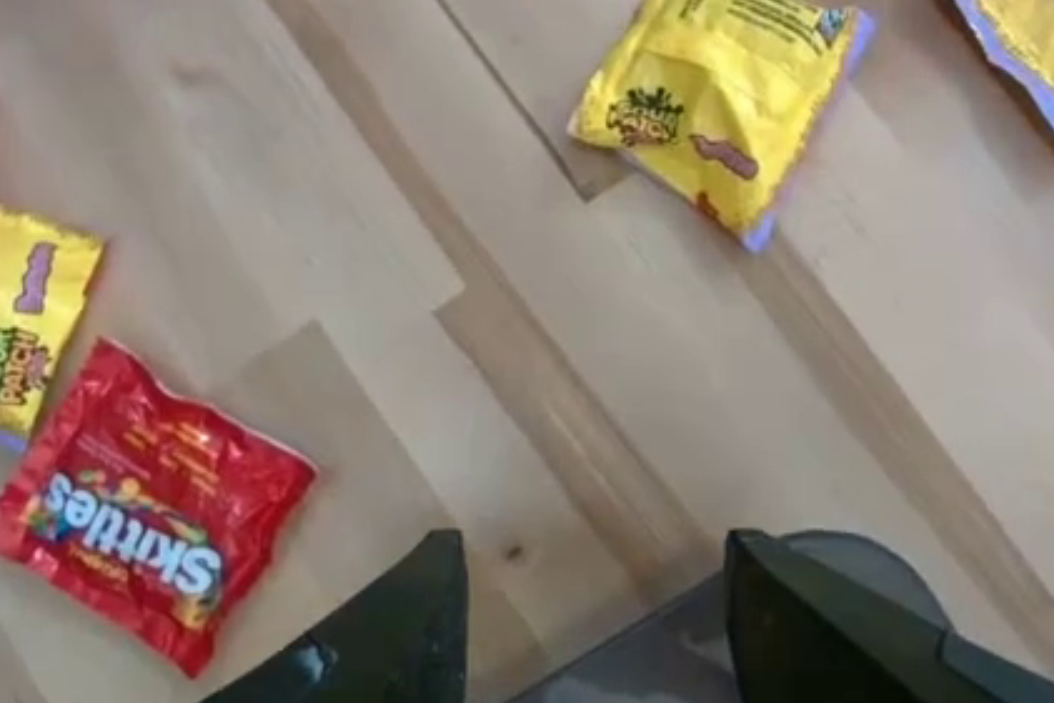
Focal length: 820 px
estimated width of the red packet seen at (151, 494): 79mm
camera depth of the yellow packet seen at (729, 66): 228mm
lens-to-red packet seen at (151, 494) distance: 239mm
